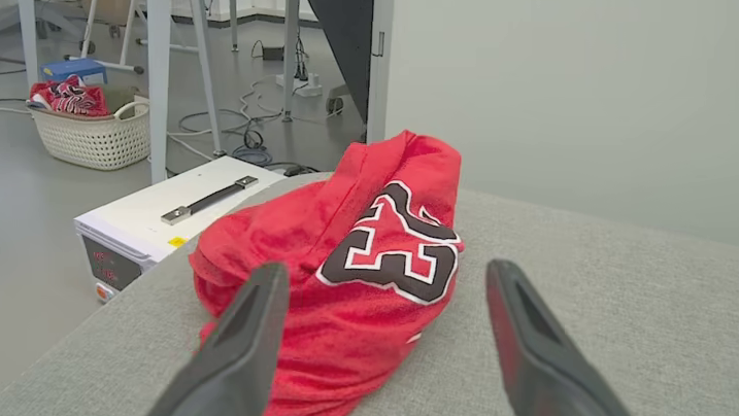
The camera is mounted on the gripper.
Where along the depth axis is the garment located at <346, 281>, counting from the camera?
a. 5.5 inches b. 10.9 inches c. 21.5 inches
b
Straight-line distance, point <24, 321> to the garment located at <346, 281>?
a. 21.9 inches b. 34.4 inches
b
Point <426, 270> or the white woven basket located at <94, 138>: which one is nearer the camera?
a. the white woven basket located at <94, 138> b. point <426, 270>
b
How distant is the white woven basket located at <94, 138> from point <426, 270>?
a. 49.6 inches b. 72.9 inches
a
